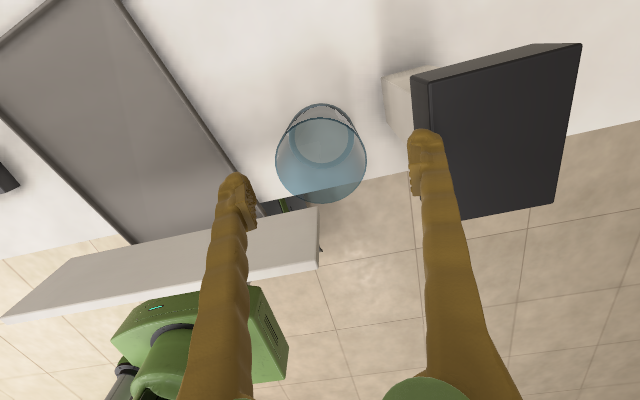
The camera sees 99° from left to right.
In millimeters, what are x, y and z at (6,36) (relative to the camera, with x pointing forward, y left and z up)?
(323, 368, 192)

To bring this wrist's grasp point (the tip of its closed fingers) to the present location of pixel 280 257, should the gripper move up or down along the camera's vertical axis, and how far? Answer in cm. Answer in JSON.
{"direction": "down", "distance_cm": 7.6}

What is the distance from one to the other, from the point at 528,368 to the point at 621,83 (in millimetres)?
2607

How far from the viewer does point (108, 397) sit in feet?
2.21

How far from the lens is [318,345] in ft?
6.64

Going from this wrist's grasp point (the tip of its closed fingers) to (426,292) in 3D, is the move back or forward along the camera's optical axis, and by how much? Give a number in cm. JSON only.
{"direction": "back", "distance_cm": 10.3}

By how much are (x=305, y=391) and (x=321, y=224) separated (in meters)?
1.71

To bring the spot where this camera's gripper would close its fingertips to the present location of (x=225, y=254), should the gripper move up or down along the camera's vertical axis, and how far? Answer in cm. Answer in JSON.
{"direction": "down", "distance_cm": 4.0}

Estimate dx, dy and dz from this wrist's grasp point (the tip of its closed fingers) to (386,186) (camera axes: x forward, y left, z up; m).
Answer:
(1.212, -0.330, 0.049)

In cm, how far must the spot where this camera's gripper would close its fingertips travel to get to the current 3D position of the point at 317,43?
23.7

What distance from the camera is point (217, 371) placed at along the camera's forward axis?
6.4 cm

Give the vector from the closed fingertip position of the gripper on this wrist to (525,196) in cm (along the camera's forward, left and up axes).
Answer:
(1.4, -13.5, -1.7)

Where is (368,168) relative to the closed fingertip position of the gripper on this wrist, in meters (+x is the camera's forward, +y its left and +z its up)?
(0.242, -0.068, 0.028)

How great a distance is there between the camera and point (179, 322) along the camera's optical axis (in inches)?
25.31

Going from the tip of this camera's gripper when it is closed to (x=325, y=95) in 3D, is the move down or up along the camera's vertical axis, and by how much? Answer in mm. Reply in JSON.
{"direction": "up", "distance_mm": 119}

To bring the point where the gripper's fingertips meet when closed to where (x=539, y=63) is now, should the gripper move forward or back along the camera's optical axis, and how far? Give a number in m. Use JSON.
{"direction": "back", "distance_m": 0.025}

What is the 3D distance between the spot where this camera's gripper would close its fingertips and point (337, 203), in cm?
126.7

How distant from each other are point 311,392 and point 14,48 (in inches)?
107.19

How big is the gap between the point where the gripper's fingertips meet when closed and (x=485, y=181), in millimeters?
105

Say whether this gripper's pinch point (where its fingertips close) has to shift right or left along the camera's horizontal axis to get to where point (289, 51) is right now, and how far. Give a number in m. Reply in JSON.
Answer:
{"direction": "left", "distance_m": 0.042}
